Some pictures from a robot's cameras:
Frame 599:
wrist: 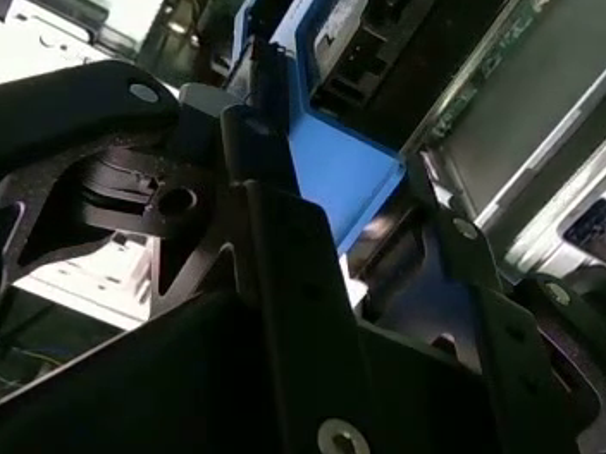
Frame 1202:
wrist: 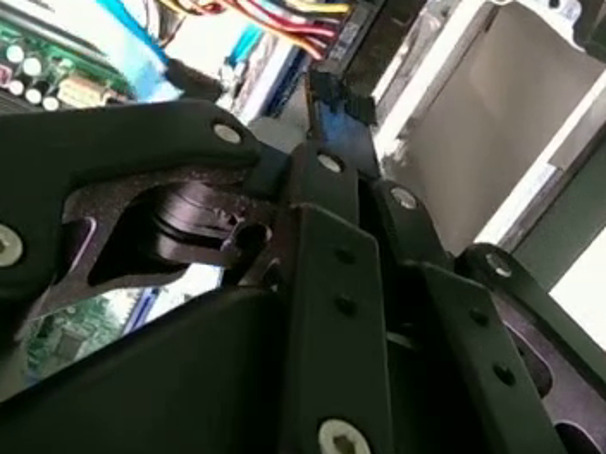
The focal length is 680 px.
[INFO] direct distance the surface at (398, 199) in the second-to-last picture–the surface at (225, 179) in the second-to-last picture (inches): 1.8
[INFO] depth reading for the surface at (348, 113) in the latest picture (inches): 5.9
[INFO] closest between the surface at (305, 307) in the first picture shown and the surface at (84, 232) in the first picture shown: surface at (305, 307) in the first picture shown
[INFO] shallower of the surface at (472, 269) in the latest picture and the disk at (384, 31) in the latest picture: surface at (472, 269) in the latest picture
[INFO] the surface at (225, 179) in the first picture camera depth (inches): 4.1
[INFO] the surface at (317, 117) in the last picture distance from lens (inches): 5.5
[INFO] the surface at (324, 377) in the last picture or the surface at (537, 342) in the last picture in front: surface at (324, 377) in the last picture
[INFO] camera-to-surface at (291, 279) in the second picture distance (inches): 3.4
